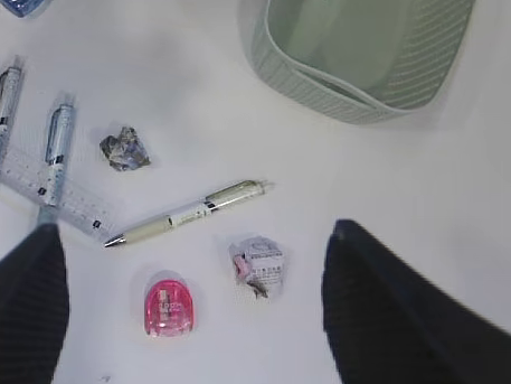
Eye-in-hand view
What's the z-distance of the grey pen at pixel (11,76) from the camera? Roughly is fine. About 45 centimeters
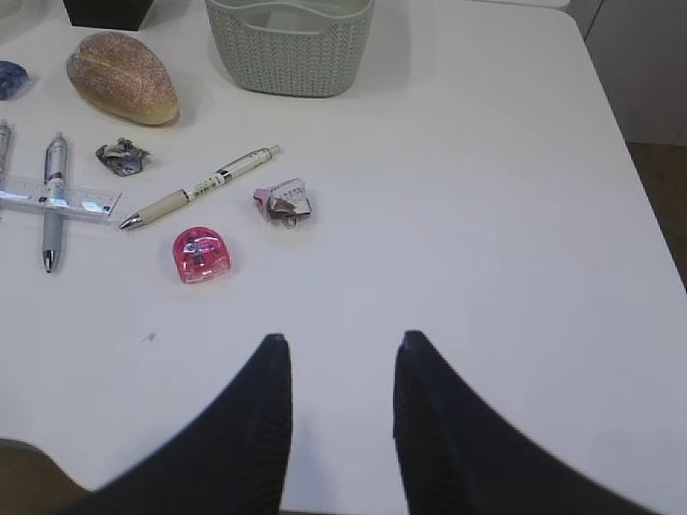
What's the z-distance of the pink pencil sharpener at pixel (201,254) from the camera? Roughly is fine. About 38 centimeters
